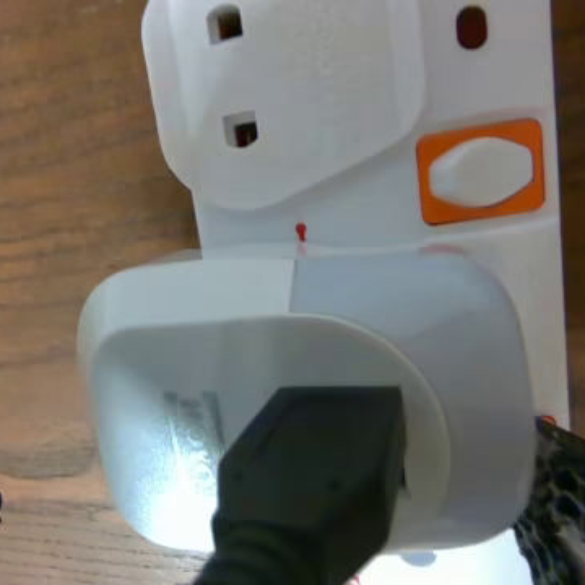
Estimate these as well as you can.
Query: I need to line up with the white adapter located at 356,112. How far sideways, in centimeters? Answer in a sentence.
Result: The side-to-side move that centers the gripper on the white adapter located at 356,112 is 2 cm to the right.
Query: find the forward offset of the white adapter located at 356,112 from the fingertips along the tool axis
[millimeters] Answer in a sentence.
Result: The forward offset of the white adapter located at 356,112 from the gripper's fingertips along the tool axis is 23 mm.
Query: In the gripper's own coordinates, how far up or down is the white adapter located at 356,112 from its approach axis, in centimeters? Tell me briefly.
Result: The gripper should go 6 cm up.
